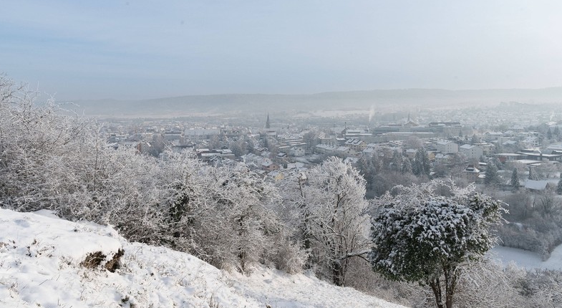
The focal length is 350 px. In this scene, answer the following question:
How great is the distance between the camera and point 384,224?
11.7 meters

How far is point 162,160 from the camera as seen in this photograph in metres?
17.2

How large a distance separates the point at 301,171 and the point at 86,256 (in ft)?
71.4

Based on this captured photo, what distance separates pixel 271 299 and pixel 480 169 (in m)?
66.1

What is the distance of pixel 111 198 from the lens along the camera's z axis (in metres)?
11.7

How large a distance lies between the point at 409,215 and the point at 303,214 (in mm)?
10968

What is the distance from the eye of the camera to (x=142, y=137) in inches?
2224

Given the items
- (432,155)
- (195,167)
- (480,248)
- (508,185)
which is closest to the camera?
(480,248)

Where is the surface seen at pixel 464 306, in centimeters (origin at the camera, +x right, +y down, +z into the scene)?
(785, 650, 1515)

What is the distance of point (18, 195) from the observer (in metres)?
10.8

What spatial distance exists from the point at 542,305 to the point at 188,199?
893 inches

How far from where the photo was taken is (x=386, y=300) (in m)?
17.4

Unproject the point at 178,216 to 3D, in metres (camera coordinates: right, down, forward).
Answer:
(-4.02, 2.46, 13.85)

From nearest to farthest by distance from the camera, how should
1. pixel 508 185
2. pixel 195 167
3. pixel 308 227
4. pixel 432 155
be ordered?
pixel 195 167, pixel 308 227, pixel 508 185, pixel 432 155

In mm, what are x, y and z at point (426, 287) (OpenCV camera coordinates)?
(6391, 5879, 15598)

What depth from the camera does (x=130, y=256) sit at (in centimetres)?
695

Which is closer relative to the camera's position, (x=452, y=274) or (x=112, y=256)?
(x=112, y=256)

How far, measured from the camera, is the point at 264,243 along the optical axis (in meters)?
16.4

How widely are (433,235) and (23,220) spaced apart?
32.6 ft

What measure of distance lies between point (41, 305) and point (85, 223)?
541 centimetres

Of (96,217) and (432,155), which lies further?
(432,155)

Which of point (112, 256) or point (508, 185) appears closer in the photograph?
point (112, 256)

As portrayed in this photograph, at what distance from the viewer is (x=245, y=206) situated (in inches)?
646
